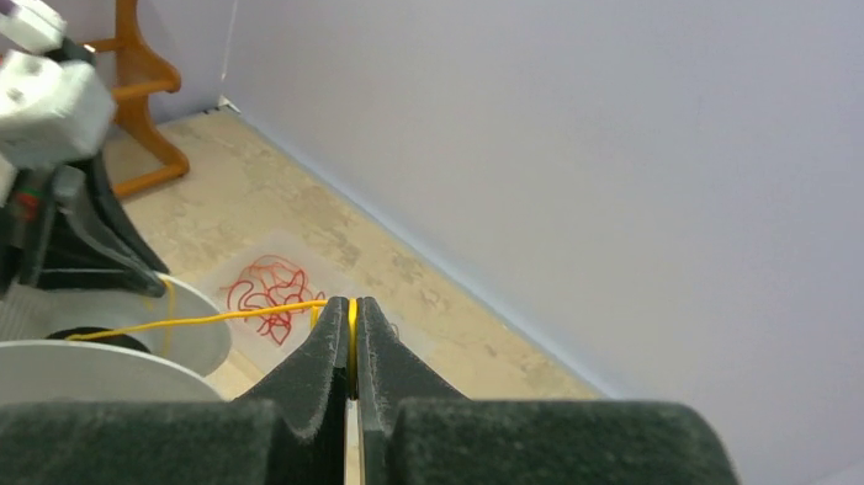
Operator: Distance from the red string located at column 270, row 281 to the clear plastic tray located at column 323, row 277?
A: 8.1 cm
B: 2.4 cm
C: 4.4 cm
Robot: A
